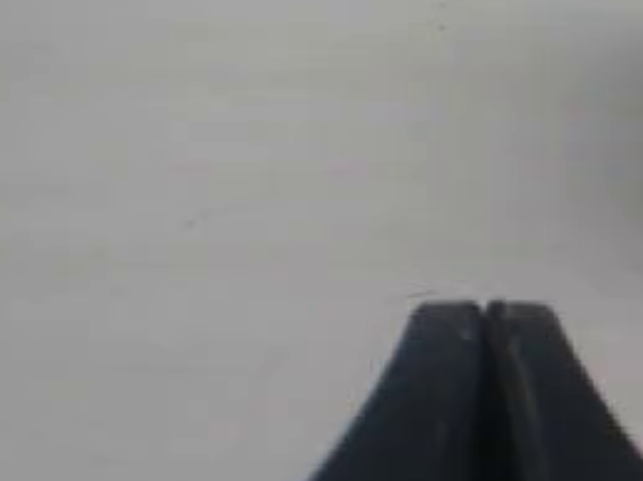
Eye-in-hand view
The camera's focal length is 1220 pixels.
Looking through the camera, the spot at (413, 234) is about 38.9 cm away.
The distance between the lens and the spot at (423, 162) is 41.4 cm.
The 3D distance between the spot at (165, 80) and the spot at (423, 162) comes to 9.7 cm.
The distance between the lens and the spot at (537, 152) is 42.1 cm.
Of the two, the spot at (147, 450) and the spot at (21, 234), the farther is the spot at (21, 234).
